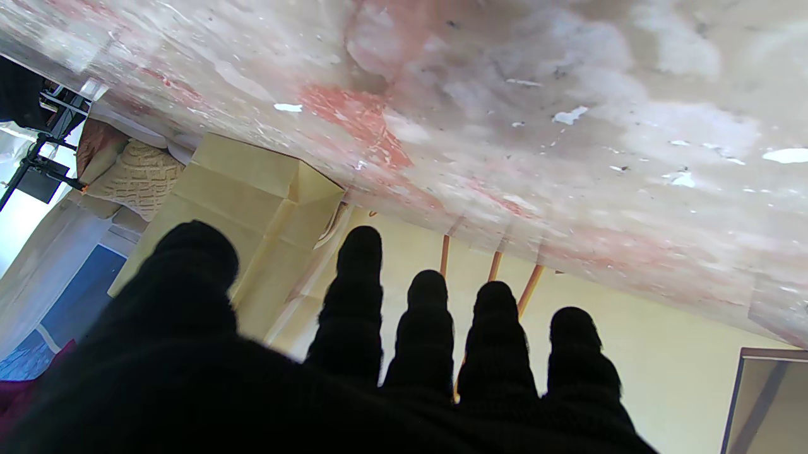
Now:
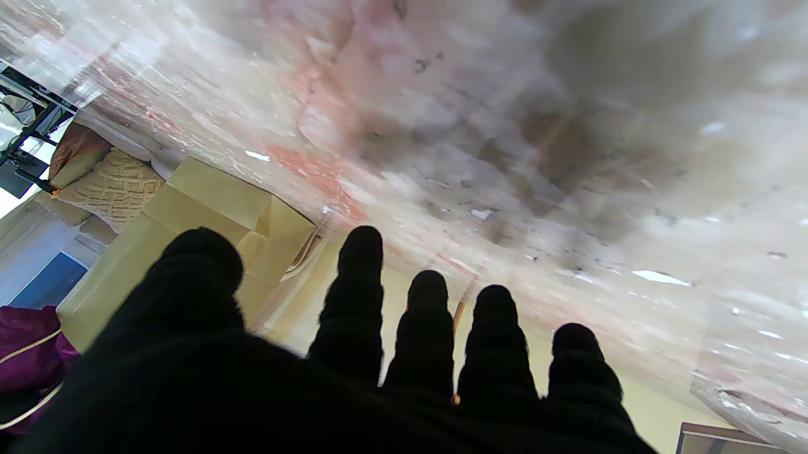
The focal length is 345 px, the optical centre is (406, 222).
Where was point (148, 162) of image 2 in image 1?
[165, 150]
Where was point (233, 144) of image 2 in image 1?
[261, 97]
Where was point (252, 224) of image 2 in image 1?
[284, 192]
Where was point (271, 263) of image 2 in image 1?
[303, 229]
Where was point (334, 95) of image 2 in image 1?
out of view
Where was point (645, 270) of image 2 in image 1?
[780, 150]
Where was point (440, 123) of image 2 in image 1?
out of view
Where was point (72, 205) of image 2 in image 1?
[102, 199]
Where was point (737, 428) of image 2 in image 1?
[802, 348]
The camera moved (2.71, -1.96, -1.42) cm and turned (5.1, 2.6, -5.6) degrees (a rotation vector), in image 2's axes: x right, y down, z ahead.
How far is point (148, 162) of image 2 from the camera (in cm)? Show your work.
In image 1: (165, 150)
Lens distortion: small
Corrected for the turn = (165, 150) rotated by (-5.1, -2.6, 5.6) degrees = (152, 156)
Parallax in y = 156 − 162 = -6 px, too small to triangulate
Estimated depth ≈ 93.6 cm
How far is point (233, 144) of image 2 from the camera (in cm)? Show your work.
In image 1: (261, 97)
Lens distortion: small
Corrected for the turn = (261, 97) rotated by (-5.1, -2.6, 5.6) degrees = (258, 115)
Parallax in y = 115 − 144 = -29 px
Pixels from centre = 115 − 222 = -107 px
Depth = (focal length × move down − pixels from centre × move ahead) / parallax = (345 × (-1.96) − (-107) × (-1.42)) / (-29) = (-676.2 − 151.94) / (-29) = -828.14 / (-29) = 28.6 cm
